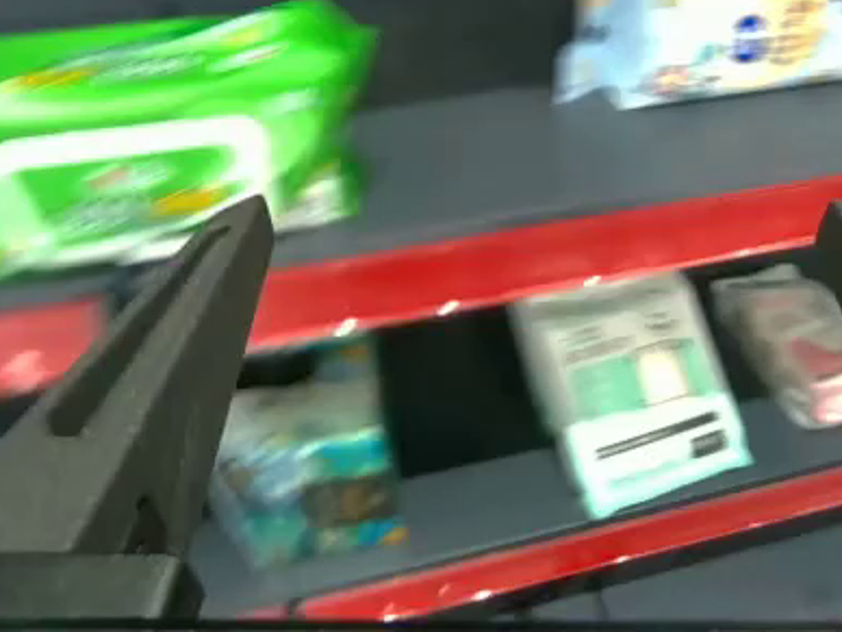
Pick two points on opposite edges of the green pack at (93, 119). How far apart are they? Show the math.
Actual size ≈ 11.2 cm
Edge pixels: (85, 29), (107, 260)
Apparent size = √((107 − 85)² + (260 − 29)²) = 232 px
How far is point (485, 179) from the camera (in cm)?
42.0
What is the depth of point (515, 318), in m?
0.767
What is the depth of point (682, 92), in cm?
46.6
